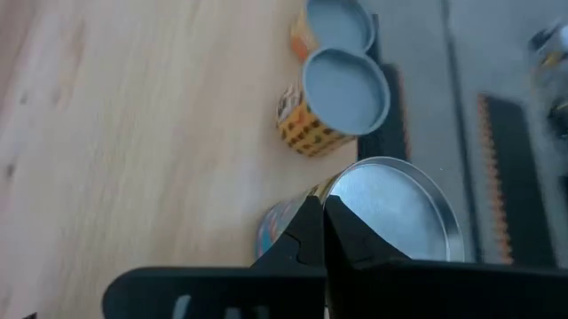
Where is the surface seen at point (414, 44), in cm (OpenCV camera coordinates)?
(54.4, -50.9, 125.6)

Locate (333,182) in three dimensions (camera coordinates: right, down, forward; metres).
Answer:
(0.017, 0.008, 0.113)

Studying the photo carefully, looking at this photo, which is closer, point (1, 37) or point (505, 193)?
point (1, 37)

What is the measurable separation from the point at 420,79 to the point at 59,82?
1.276 meters

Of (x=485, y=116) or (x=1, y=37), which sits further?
(x=485, y=116)

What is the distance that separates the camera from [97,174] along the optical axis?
177mm

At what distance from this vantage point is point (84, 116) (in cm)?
18.2

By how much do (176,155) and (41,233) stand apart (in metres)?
0.084

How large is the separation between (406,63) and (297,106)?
1187 millimetres

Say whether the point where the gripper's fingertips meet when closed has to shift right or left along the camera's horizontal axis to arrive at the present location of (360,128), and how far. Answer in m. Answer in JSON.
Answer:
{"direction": "right", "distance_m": 0.035}

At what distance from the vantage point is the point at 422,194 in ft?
0.420

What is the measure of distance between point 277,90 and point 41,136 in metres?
0.159

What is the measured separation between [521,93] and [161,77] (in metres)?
1.787

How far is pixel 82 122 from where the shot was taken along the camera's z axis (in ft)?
0.593

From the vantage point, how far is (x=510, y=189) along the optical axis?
1.251m

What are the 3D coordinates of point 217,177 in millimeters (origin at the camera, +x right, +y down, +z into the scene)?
(-50, 11, 202)

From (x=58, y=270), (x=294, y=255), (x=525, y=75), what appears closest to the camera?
(x=294, y=255)

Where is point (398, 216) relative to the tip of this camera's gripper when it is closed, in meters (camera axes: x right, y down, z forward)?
(0.034, 0.004, 0.011)

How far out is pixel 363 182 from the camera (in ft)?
0.389

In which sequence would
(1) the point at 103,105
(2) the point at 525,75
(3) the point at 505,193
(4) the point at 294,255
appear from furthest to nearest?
(2) the point at 525,75 → (3) the point at 505,193 → (1) the point at 103,105 → (4) the point at 294,255

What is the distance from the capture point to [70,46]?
0.621 ft

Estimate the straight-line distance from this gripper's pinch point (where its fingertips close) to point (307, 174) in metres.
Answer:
0.119

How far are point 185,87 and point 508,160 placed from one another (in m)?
1.507

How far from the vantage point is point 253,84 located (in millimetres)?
230

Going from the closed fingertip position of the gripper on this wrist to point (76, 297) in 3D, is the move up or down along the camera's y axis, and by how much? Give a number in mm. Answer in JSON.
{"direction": "down", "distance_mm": 56}

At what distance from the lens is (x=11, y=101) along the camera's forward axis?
17.2 cm

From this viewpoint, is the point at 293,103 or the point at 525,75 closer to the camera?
the point at 293,103
